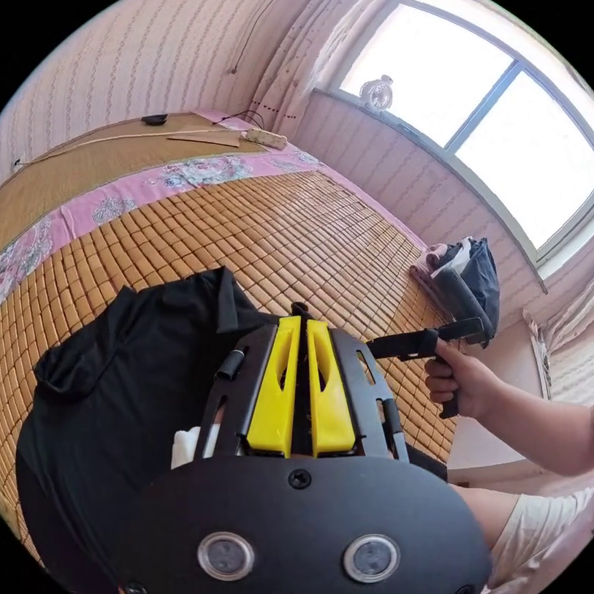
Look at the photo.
Question: What depth does the camera see the surface at (429, 273) at in cm? Leave out the unit.
Answer: 55.4

Question: How much distance separates the camera from the surface at (207, 259) in cm? Leave out the unit.
Answer: 33.9

Question: What's the range from the camera to the surface at (329, 292) in cm? Leave out the unit.
Answer: 39.2

